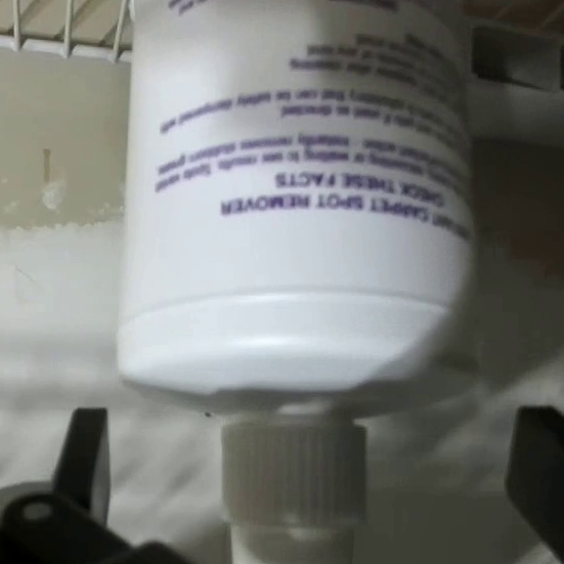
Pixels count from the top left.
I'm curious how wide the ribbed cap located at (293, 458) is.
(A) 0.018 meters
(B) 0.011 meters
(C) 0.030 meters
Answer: C
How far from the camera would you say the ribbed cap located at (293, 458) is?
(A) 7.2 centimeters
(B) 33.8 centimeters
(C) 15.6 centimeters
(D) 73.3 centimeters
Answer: C
